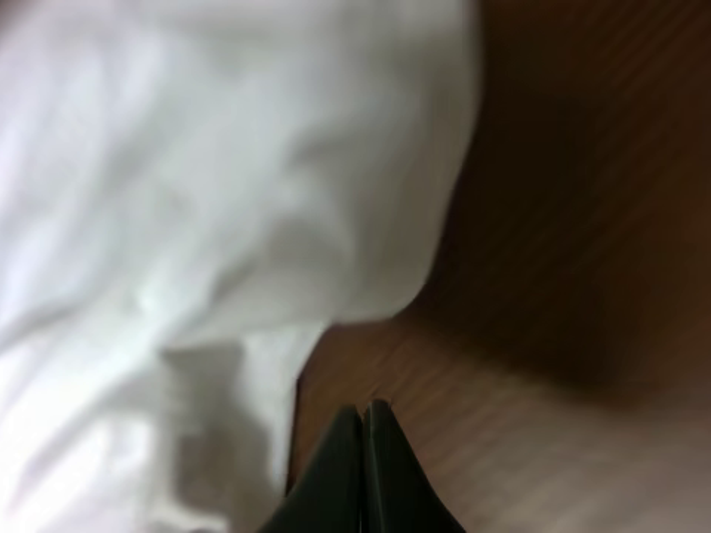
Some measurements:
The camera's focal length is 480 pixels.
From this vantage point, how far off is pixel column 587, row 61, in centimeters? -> 12.0 cm
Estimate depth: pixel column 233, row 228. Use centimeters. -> 17.6 cm
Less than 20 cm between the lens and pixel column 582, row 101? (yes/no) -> yes
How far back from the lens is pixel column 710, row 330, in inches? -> 4.3 in
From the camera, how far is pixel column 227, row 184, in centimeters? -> 17.7 cm
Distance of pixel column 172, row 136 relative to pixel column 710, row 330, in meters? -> 0.186 m
